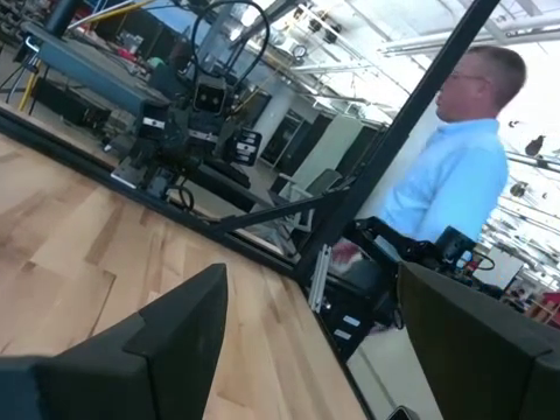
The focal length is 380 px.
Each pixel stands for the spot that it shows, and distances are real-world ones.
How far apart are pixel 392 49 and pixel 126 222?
167.75 inches

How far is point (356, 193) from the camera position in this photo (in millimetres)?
711

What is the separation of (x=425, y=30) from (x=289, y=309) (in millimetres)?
4153

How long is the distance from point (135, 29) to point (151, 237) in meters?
2.76

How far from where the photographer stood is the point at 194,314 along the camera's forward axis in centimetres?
7.5

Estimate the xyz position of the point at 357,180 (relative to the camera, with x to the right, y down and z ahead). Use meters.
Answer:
(0.144, -0.055, 0.706)

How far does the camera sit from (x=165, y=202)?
62.2 centimetres

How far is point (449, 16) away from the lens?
3.60 metres

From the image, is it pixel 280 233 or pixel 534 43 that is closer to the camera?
pixel 280 233

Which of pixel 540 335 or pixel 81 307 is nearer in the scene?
pixel 540 335

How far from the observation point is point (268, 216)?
2.477 ft

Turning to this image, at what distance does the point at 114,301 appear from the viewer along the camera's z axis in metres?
0.34

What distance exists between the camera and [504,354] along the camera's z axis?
63mm

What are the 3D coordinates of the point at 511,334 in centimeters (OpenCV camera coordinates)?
(4.0, 2.1, 6.4)

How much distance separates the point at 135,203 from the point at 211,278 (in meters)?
0.49

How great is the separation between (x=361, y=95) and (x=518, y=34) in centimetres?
165.4

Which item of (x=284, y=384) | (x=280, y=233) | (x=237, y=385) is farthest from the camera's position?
(x=280, y=233)

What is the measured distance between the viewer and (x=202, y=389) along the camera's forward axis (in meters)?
0.08

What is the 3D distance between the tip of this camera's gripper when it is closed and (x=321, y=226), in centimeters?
64.7

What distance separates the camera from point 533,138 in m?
3.82

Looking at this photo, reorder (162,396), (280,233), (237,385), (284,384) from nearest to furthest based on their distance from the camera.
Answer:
(162,396) → (237,385) → (284,384) → (280,233)

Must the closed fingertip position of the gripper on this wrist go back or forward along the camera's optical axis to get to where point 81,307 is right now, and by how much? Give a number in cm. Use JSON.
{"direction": "forward", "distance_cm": 20.3}

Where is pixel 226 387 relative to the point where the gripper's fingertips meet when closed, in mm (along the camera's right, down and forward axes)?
(-57, 137, 222)

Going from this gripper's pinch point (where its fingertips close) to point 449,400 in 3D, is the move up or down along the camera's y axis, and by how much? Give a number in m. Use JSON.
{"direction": "down", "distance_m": 0.020}

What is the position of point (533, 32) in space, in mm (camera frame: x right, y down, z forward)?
(1947, -1365, 2881)

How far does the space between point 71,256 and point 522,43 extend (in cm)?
369.5

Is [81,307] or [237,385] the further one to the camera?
[237,385]
